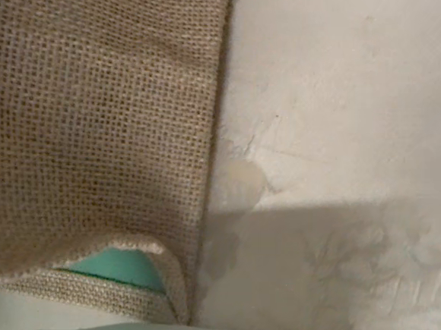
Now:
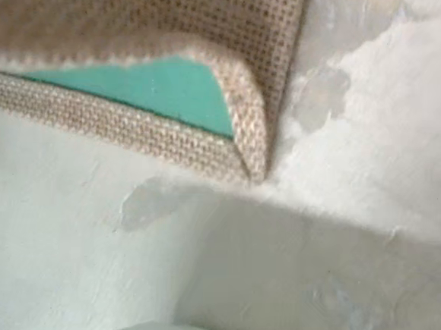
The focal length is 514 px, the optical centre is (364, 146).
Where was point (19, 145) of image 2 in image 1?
[26, 317]
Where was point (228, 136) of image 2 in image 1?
[162, 291]
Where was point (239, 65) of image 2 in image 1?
[162, 242]
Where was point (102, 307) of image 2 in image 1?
out of view
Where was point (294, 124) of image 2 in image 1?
[206, 276]
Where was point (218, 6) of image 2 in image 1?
[142, 204]
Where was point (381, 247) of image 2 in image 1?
out of view
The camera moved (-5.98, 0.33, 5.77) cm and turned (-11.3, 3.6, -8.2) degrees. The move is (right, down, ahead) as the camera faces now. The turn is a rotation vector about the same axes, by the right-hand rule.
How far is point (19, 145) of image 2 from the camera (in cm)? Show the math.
In image 1: (26, 317)
Lens distortion: small, but non-square pixels can throw off triangulation
Depth by eye ≈ 20.1 cm
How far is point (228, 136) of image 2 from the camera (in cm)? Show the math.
In image 1: (162, 291)
Lens distortion: small, but non-square pixels can throw off triangulation
Depth by eye ≈ 15.5 cm
